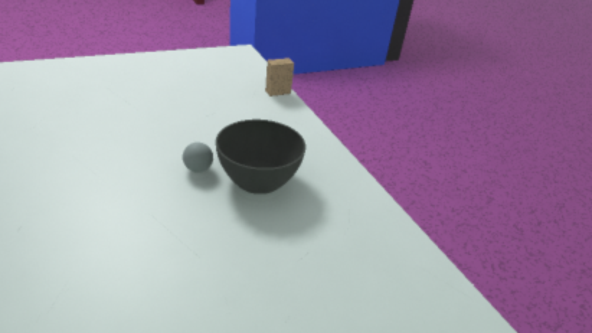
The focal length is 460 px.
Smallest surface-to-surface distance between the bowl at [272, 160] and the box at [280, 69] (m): 0.191
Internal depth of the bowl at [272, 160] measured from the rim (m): 0.057
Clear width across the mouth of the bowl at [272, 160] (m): 0.116
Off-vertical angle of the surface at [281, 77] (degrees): 0
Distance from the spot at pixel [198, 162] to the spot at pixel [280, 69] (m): 0.288
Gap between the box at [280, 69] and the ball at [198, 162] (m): 0.236
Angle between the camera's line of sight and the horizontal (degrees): 36
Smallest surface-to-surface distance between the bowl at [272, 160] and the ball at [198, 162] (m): 0.014
